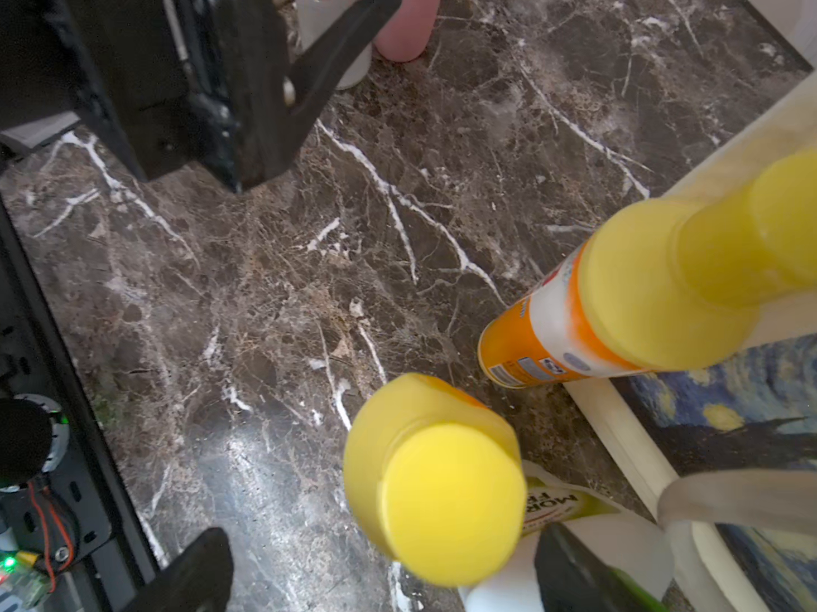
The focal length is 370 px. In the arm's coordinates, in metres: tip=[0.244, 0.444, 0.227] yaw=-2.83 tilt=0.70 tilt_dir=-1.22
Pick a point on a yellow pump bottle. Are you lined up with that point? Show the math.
Yellow pump bottle: pixel (650, 300)
Going straight down, the gripper lands at: (392, 465)
Offset right in the image ≈ 0.078 m
Offset up in the image ≈ 0.063 m
Image right, in the arm's axes = (cos(yaw), sin(yaw)) = (cos(-2.83), sin(-2.83)) = (-0.952, -0.307)
Image up, in the arm's axes = (-sin(yaw), cos(yaw)) = (0.307, -0.952)
Move = offset right × image right + offset up × image up = 0.078 × (-0.952, -0.307) + 0.063 × (0.307, -0.952) = (-0.055, -0.084) m
Target = tip + move = (0.244, 0.444) + (-0.055, -0.084) = (0.189, 0.360) m
Length of the move = √((-0.055)² + (-0.084)²) = 0.100 m
Lined up (within 0.02 m)? 0.100 ≥ 0.02, so no
